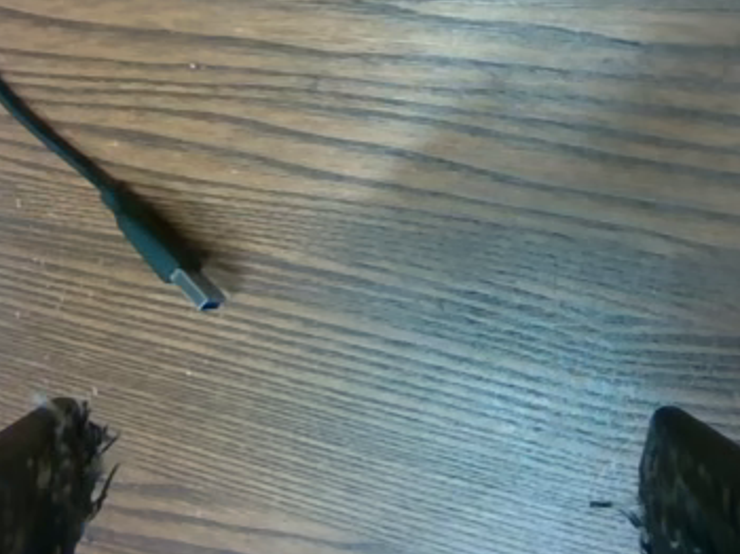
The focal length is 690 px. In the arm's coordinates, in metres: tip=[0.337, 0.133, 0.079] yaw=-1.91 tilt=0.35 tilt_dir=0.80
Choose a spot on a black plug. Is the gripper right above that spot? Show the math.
Black plug: pixel (146, 231)
Going straight down, the gripper lands at: (487, 234)
Offset right in the image ≈ -0.097 m
Offset up in the image ≈ -0.008 m
Image right, in the arm's axes = (cos(yaw), sin(yaw)) = (cos(-1.91), sin(-1.91)) = (-0.333, -0.943)
Image up, in the arm's axes = (-sin(yaw), cos(yaw)) = (0.943, -0.333)
Move = offset right × image right + offset up × image up = -0.097 × (-0.333, -0.943) + (-0.008) × (0.943, -0.333) = (0.025, 0.094) m
New position = tip + move = (0.337, 0.133) + (0.025, 0.094) = (0.362, 0.227) m
Length of the move = √(0.025² + 0.094²) = 0.097 m
Lined up (within 0.02 m)? 0.097 ≥ 0.02, so no
